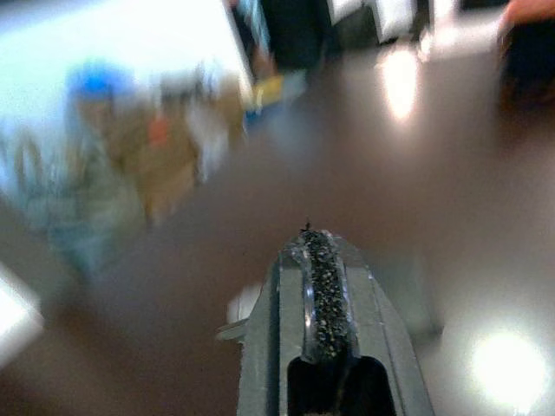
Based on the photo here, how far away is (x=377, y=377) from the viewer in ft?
0.22

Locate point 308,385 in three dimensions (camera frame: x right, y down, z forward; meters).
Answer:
(0.006, 0.035, 0.067)

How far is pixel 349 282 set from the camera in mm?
81

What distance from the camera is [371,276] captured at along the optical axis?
0.286 ft

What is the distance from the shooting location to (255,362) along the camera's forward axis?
0.218 feet

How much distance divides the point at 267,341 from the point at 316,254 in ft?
0.09

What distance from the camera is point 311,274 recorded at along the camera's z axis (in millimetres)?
82

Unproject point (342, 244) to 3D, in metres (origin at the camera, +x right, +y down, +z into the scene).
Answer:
(0.018, 0.011, 0.094)

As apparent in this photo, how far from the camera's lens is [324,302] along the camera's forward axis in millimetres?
76

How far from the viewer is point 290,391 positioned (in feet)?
0.20

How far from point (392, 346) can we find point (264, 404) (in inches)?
1.06

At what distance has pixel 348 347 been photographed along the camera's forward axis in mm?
68

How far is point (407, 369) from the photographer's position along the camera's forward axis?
65mm

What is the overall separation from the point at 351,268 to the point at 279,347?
2.7 cm

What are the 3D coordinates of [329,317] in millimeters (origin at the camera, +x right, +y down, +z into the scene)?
(11, 24, 73)
